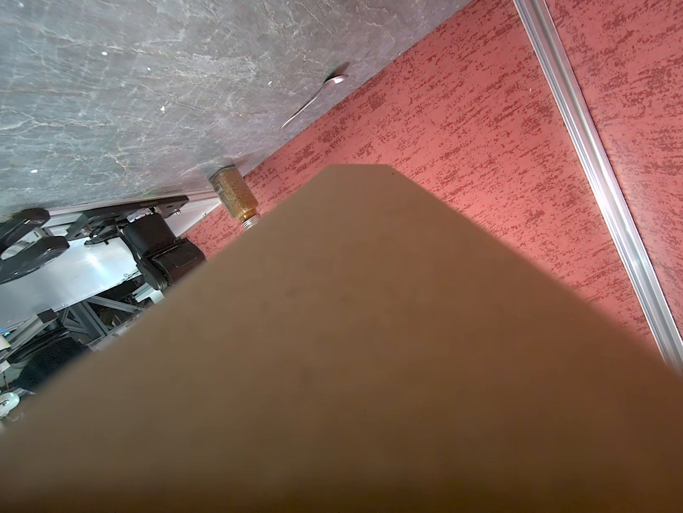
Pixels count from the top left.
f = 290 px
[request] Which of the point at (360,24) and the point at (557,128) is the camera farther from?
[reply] The point at (557,128)
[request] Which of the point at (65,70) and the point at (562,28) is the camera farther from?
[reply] The point at (562,28)
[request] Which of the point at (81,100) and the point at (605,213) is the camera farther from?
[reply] The point at (605,213)
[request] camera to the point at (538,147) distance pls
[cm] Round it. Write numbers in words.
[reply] Sixty-three centimetres
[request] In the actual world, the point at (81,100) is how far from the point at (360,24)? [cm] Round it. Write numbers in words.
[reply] Thirty-two centimetres
